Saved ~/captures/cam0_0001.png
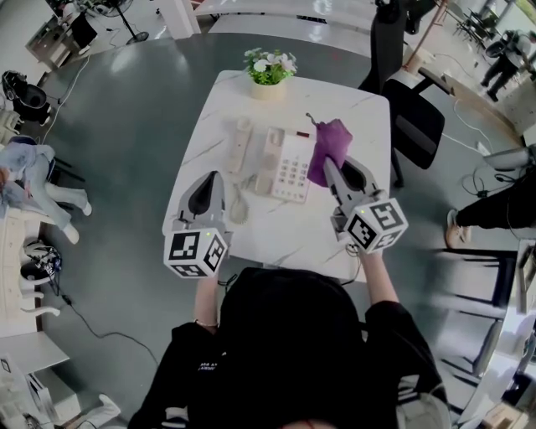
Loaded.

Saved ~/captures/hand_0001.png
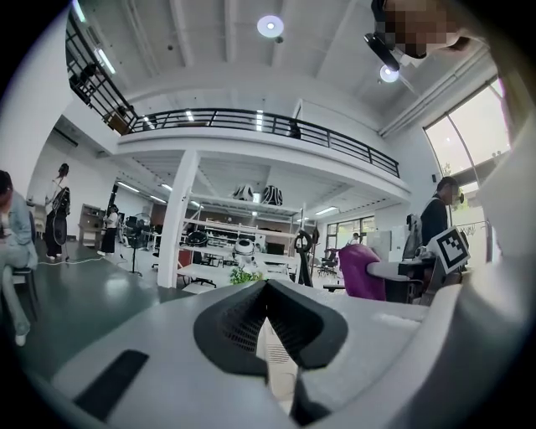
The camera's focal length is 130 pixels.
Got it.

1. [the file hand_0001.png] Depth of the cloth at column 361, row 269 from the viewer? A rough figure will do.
about 0.2 meters
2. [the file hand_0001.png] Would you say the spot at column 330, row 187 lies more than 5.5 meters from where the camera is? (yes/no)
no
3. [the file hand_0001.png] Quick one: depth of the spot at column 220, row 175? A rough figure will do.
about 3.4 meters
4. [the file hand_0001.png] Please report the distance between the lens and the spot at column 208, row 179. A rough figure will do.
about 3.7 meters
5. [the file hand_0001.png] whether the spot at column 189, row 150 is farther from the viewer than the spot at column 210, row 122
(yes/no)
no
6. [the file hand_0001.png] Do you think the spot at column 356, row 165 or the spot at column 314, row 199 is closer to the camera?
the spot at column 356, row 165
